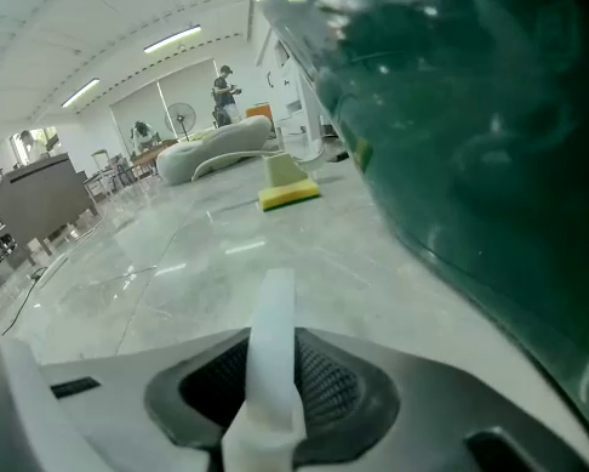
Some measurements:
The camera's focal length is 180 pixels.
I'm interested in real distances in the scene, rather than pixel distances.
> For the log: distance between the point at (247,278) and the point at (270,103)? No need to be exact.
Close to 1.59 m.
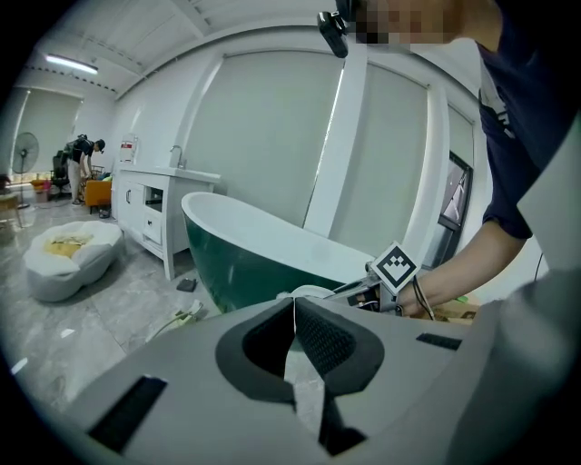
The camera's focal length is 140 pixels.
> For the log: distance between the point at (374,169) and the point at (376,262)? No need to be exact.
Close to 1.13 m.
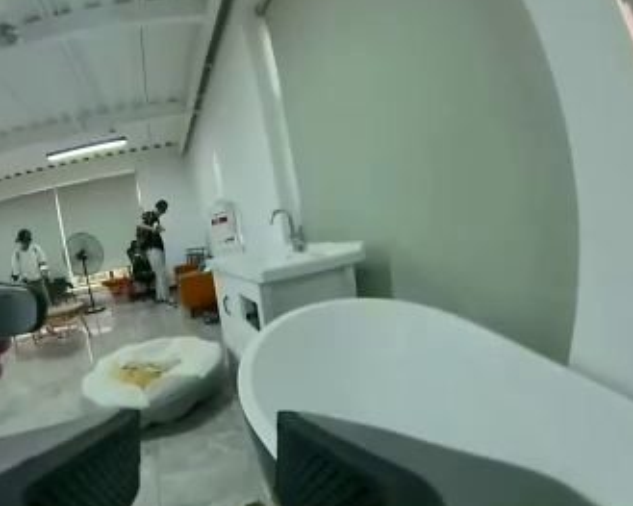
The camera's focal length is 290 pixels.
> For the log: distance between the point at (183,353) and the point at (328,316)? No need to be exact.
Close to 1.17 m.
